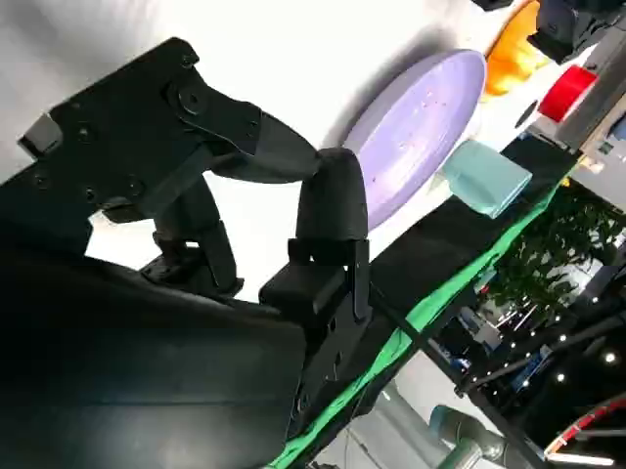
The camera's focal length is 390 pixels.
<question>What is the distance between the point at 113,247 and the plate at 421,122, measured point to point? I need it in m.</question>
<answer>The segment joining the point at 113,247 and the plate at 421,122 has a length of 0.293m.</answer>
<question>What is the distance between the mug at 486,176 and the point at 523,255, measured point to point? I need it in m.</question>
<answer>The segment joining the mug at 486,176 and the point at 523,255 has a length of 3.963m.</answer>
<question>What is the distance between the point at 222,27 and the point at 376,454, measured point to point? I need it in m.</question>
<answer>The segment joining the point at 222,27 and the point at 376,454 has a length of 1.793m.</answer>
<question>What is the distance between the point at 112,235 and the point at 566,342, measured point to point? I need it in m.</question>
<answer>The segment joining the point at 112,235 and the point at 566,342 has a length of 5.709m.</answer>
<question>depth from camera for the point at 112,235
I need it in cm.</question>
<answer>The range from the camera to the point at 112,235 is 20.0cm.</answer>
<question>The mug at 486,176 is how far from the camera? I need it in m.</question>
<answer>Measured from the camera, the mug at 486,176 is 0.507m away.</answer>
